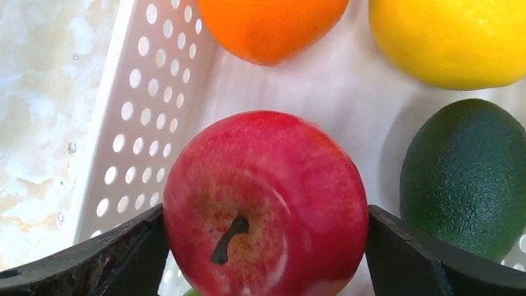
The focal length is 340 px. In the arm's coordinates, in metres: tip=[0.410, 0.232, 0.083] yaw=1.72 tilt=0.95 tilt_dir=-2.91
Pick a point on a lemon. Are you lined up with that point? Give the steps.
Lemon: at (459, 21)
Where the gripper would land, going straight down: (267, 210)
Error right in the image ≈ 0.081 m
Error up in the image ≈ 0.081 m
Image right, in the arm's axes = (cos(yaw), sin(yaw)) = (cos(1.72), sin(1.72)) = (-0.149, 0.989)
Image up, in the arm's axes = (-sin(yaw), cos(yaw)) = (-0.989, -0.149)
Move = error right × image right + error up × image up = 0.081 × (-0.149, 0.989) + 0.081 × (-0.989, -0.149) = (-0.092, 0.068) m
Target = tip + move = (0.410, 0.232) + (-0.092, 0.068) = (0.318, 0.300) m
Distance to move = √((-0.092)² + 0.068²) = 0.114 m
Lined up (within 0.02 m)? 0.114 ≥ 0.02, so no
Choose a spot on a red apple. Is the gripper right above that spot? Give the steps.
Red apple: at (265, 209)
Where the gripper would land, going straight down: (267, 210)
Error right in the image ≈ 0.005 m
Error up in the image ≈ 0.003 m
Image right, in the arm's axes = (cos(yaw), sin(yaw)) = (cos(1.72), sin(1.72)) = (-0.149, 0.989)
Image up, in the arm's axes = (-sin(yaw), cos(yaw)) = (-0.989, -0.149)
Move = error right × image right + error up × image up = 0.005 × (-0.149, 0.989) + 0.003 × (-0.989, -0.149) = (-0.004, 0.004) m
Target = tip + move = (0.410, 0.232) + (-0.004, 0.004) = (0.406, 0.236) m
Distance to move = √((-0.004)² + 0.004²) = 0.006 m
Lined up (within 0.02 m)? 0.006 < 0.02, so yes
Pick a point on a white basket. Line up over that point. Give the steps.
White basket: at (169, 81)
Where the gripper would land, going straight down: (267, 210)
Error right in the image ≈ -0.056 m
Error up in the image ≈ 0.065 m
Image right, in the arm's axes = (cos(yaw), sin(yaw)) = (cos(1.72), sin(1.72)) = (-0.149, 0.989)
Image up, in the arm's axes = (-sin(yaw), cos(yaw)) = (-0.989, -0.149)
Move = error right × image right + error up × image up = -0.056 × (-0.149, 0.989) + 0.065 × (-0.989, -0.149) = (-0.056, -0.065) m
Target = tip + move = (0.410, 0.232) + (-0.056, -0.065) = (0.354, 0.167) m
Distance to move = √((-0.056)² + (-0.065)²) = 0.086 m
Lined up before moving (within 0.02 m)? 0.086 ≥ 0.02, so no
